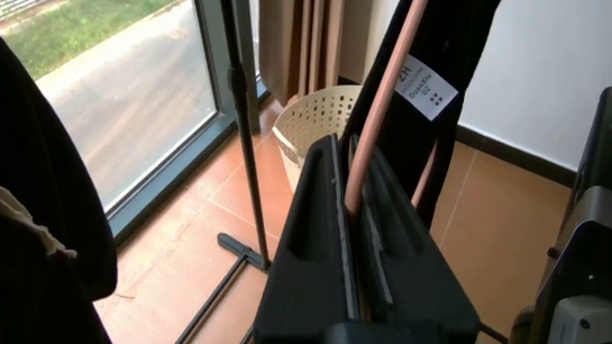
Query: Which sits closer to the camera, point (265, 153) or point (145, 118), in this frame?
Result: Point (145, 118)
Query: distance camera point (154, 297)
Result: About 116 cm
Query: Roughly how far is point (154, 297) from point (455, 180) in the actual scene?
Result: About 112 cm
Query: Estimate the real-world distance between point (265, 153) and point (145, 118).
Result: About 47 cm
